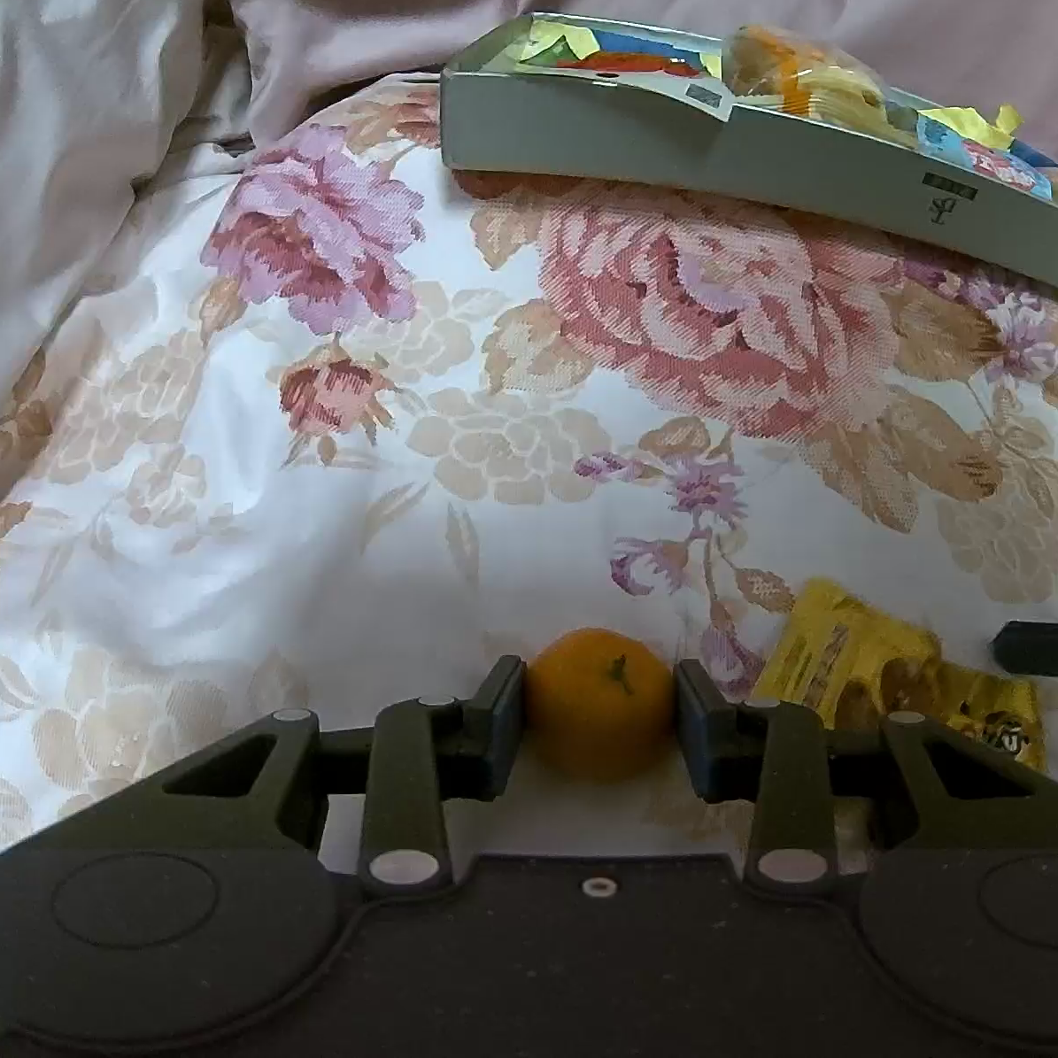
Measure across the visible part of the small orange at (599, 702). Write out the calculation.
Actual size ≈ 3.4 cm
Opposite edges: (599, 629), (599, 780)
Size in the image = 780 − 629 = 151 px
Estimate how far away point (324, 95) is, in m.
0.29
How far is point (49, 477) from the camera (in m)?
0.18
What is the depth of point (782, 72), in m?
0.18
